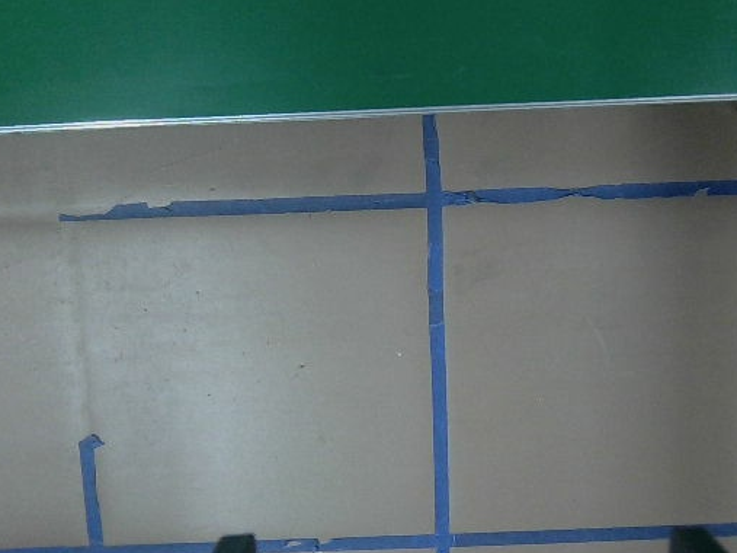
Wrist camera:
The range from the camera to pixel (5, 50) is fifteen inches.
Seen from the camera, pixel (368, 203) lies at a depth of eighteen inches.
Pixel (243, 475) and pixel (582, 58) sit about fourteen inches from each other.
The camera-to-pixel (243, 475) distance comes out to nineteen inches.
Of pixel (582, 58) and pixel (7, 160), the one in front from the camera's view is pixel (582, 58).
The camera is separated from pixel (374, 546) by nineteen inches.
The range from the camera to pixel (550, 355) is eighteen inches.
